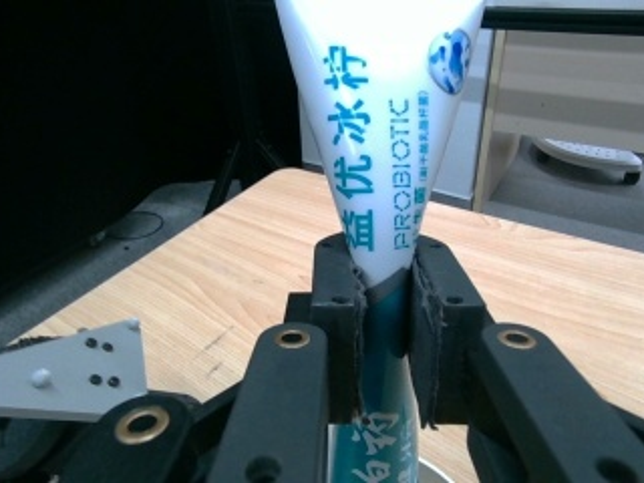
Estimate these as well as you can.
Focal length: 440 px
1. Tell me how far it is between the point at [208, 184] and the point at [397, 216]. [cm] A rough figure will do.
189
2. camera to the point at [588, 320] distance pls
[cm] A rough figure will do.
34
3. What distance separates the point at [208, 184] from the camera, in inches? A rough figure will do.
74
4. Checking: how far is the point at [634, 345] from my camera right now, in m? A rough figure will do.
0.31
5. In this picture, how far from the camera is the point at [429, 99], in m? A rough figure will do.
0.08
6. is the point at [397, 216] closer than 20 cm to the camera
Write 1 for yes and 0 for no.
1
